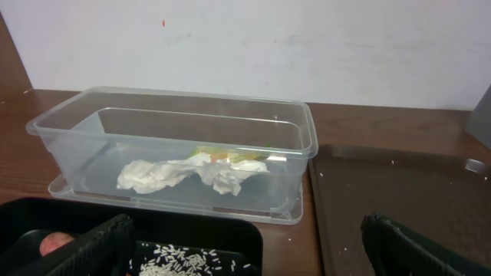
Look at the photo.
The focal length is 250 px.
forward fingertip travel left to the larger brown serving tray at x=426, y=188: 22 cm
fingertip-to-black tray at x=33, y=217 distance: 30 cm
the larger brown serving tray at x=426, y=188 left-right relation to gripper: right
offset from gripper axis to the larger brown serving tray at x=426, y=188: 26 cm to the right; 15 cm down
